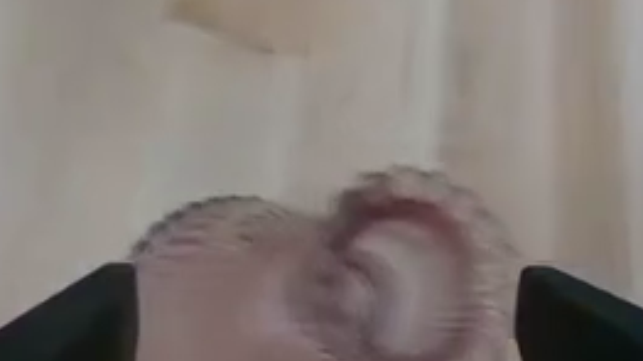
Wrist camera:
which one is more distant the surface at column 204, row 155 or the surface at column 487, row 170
My answer is the surface at column 487, row 170.
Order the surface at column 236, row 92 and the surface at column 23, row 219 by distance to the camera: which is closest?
The surface at column 23, row 219, by the look of it.
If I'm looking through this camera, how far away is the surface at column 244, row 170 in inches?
Looks like 8.8 in.
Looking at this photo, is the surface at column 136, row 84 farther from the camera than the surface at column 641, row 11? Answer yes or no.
No.
